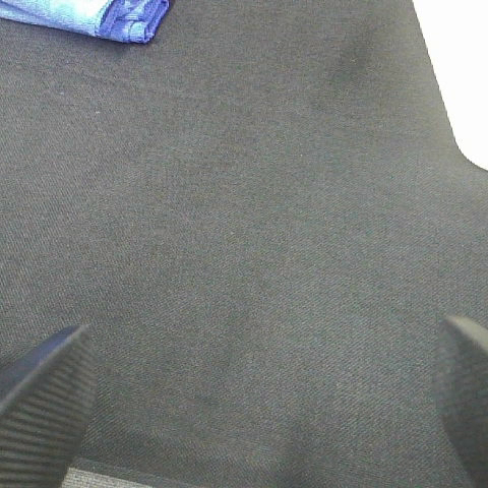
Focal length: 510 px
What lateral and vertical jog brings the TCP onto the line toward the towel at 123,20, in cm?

left: 10.8, up: 8.0

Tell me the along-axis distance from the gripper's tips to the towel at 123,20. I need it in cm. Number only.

36.9

